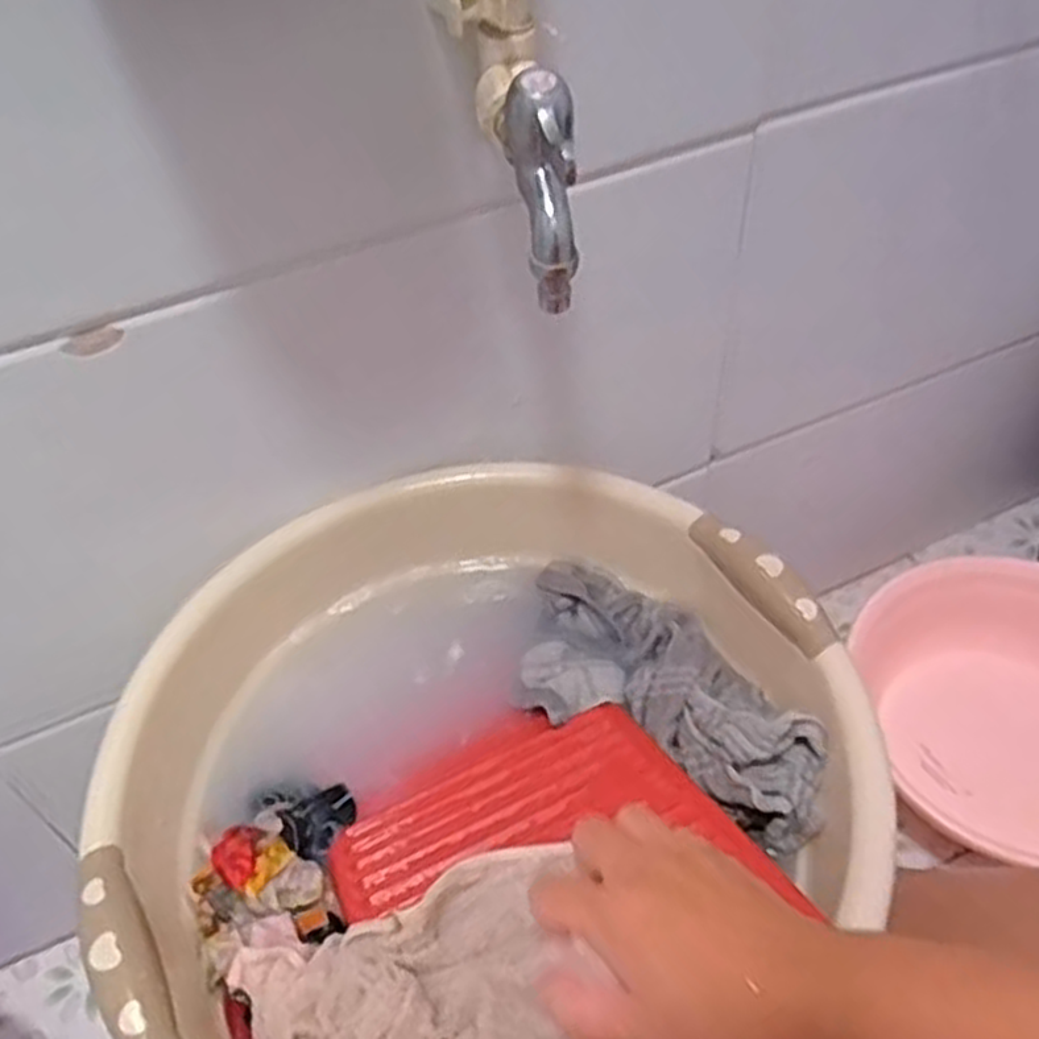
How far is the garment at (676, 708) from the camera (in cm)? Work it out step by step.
Opposite edges: (539, 620), (819, 788)
Real size ≈ 20.6 cm
Size in pixels = √((819 - 539)² + (788 - 620)²) = 327 px
Focal length ≈ 950 px
Depth = focal length · real size / size in pixels = 950 · 20.6 / 327 = 59.8 cm
